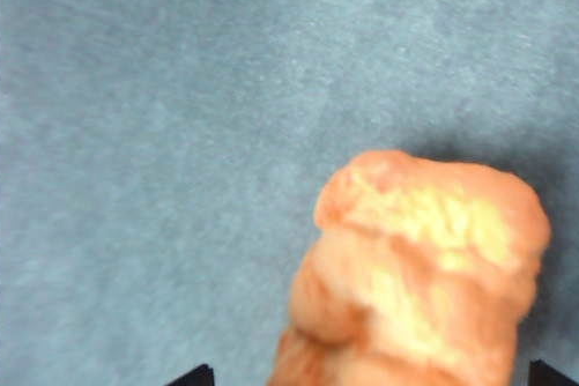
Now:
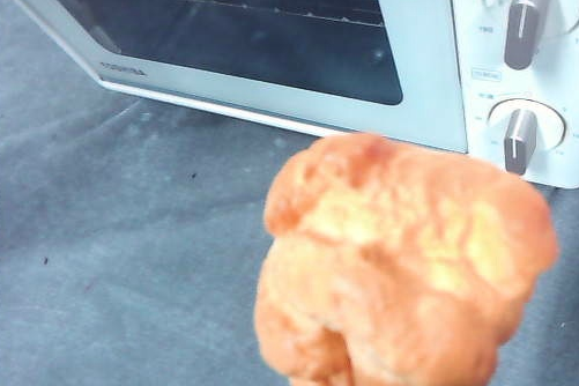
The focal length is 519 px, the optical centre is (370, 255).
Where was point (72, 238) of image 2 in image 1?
out of view
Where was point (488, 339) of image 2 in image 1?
moved
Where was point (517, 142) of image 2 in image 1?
out of view
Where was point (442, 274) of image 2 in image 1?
moved
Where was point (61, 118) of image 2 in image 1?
out of view
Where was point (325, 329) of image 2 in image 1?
moved
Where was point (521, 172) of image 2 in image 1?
out of view
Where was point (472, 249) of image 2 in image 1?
moved
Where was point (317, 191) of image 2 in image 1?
moved
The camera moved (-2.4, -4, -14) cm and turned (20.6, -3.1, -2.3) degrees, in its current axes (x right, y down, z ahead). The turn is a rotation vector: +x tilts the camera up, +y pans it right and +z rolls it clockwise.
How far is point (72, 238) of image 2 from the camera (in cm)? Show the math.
Same point in image 1: out of view, so can't triangulate
Depth ≈ 39.3 cm
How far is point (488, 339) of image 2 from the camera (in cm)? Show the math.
Same point in image 1: it moved, so can't triangulate
Depth ≈ 8.2 cm
